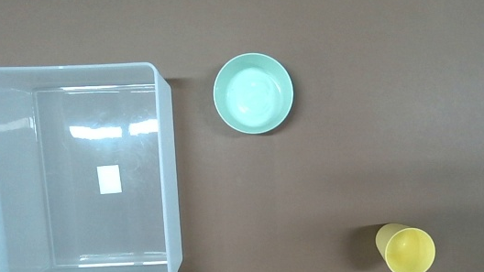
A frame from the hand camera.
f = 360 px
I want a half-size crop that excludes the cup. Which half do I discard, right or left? right
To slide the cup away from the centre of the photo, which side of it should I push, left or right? left
